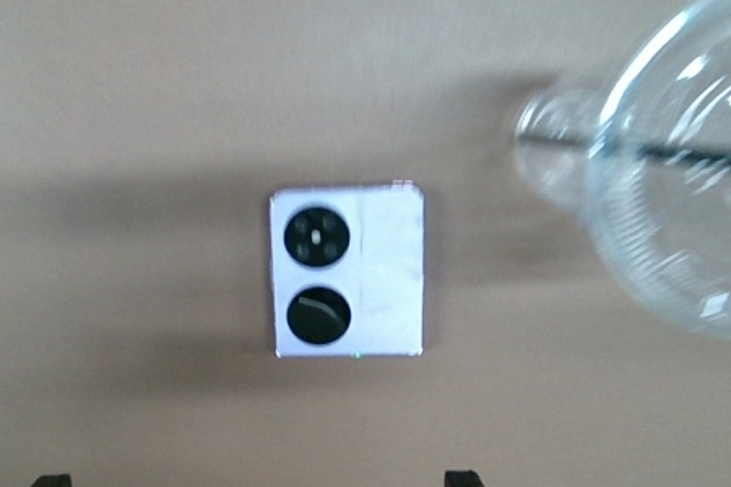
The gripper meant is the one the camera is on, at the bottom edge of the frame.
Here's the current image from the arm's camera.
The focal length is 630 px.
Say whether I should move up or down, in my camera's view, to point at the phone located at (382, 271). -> Judging by the wrist camera, the tool tip reaches alignment with the phone located at (382, 271) by moving up.
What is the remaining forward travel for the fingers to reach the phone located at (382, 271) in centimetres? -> The fingertips would come level with the phone located at (382, 271) after a forward move of 15.0 cm.
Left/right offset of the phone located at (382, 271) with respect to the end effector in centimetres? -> Taken left-right from the claw, the phone located at (382, 271) is located 5.2 cm right.
